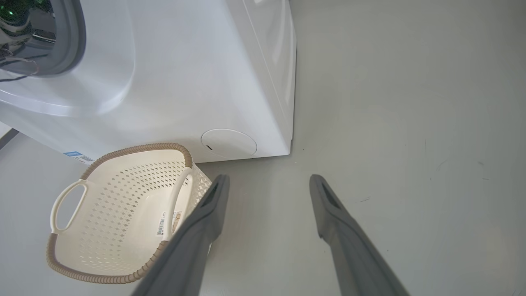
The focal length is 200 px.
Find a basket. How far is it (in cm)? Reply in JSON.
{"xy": [145, 183], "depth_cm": 48.4}
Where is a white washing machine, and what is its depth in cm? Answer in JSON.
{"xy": [163, 71], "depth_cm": 24.9}
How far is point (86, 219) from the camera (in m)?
0.40
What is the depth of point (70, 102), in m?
0.34
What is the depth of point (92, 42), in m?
0.24
